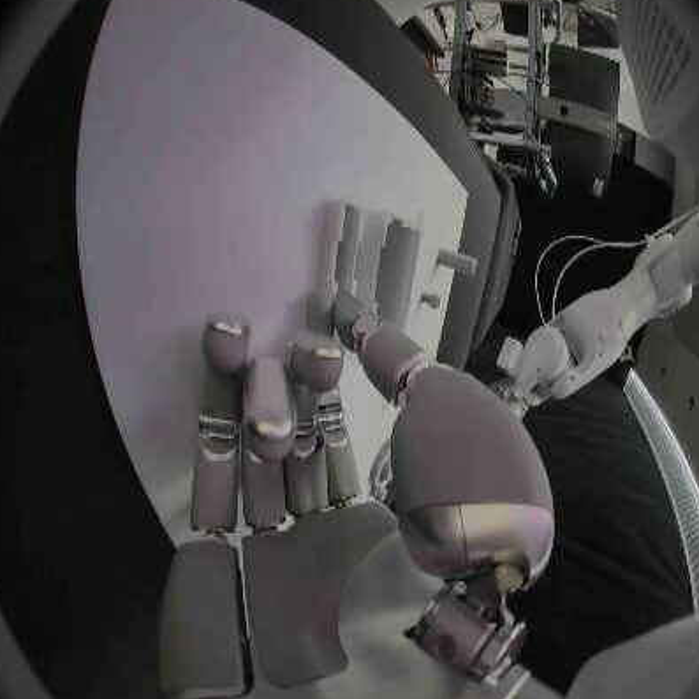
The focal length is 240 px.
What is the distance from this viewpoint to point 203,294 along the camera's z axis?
0.086 meters

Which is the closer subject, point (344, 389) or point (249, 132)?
point (249, 132)

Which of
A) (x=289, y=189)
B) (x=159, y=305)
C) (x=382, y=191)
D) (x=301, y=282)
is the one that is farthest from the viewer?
(x=382, y=191)

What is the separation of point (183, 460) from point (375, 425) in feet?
0.637

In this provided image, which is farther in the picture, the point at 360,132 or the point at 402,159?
the point at 402,159

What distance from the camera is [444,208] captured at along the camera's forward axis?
0.236 metres

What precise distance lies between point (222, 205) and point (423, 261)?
0.185 metres

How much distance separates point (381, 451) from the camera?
0.284 metres

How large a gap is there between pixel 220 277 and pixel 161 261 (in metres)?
0.026

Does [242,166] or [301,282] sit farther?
[301,282]

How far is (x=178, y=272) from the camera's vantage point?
0.076 metres

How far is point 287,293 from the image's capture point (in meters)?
0.117

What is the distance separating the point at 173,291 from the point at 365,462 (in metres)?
0.236

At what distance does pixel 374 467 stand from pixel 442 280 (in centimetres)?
21.4

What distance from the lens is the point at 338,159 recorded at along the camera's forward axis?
0.115m

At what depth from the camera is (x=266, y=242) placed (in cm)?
10.1

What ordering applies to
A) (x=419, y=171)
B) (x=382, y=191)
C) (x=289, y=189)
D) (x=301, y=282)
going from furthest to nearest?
(x=419, y=171), (x=382, y=191), (x=301, y=282), (x=289, y=189)

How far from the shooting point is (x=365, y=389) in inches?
8.18

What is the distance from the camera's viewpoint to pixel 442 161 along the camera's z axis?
20.8 cm

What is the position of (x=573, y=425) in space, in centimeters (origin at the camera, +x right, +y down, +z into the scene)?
(147.5, 38.1, 109.8)

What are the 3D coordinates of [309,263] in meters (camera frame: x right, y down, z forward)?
(-0.021, -0.037, 0.122)

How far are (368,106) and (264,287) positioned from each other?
10.8cm

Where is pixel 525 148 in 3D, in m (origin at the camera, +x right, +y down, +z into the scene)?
(0.712, -0.683, 0.685)
